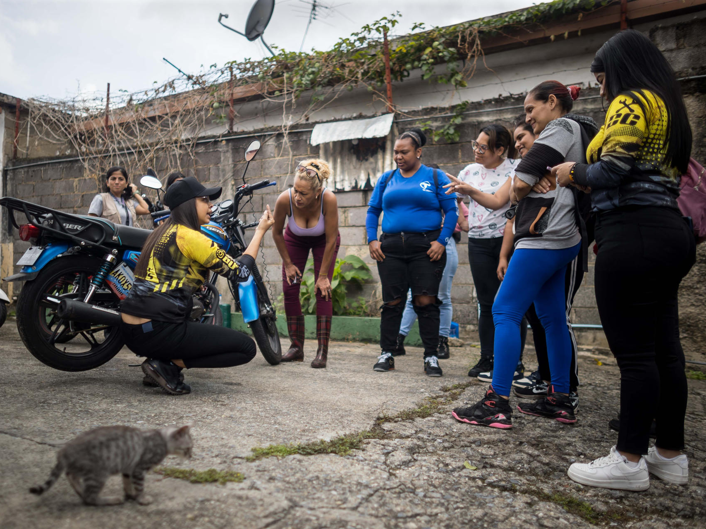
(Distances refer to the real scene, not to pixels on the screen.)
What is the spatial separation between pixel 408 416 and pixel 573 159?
1491mm

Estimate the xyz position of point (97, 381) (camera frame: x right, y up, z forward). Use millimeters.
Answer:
(-1499, -689, 3098)

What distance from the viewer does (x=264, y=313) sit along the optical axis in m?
4.04

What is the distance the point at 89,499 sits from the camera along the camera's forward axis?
1.48 m

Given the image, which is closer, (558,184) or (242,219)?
(558,184)

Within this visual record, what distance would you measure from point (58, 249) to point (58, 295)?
0.28 m

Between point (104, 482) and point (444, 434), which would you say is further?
point (444, 434)

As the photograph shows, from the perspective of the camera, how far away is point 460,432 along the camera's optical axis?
2.51 m

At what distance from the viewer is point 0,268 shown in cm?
864

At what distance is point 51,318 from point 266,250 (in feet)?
12.2

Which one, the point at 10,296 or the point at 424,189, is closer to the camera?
the point at 424,189

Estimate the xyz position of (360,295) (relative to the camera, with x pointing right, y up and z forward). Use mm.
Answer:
(81, -365, 6217)

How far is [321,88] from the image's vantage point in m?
6.96

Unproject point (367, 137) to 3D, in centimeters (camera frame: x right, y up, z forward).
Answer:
(17, 147, 614)

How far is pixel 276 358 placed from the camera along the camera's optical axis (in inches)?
159

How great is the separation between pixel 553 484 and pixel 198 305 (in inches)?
80.9

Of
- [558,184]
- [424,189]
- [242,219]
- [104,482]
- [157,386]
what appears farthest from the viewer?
[242,219]

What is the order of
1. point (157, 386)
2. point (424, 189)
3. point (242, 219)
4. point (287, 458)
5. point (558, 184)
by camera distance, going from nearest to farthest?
point (287, 458) → point (558, 184) → point (157, 386) → point (424, 189) → point (242, 219)

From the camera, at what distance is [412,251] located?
3935 mm

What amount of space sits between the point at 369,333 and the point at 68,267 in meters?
3.28

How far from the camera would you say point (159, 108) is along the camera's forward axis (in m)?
7.94

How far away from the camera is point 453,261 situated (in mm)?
5195

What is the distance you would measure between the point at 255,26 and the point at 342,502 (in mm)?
8099
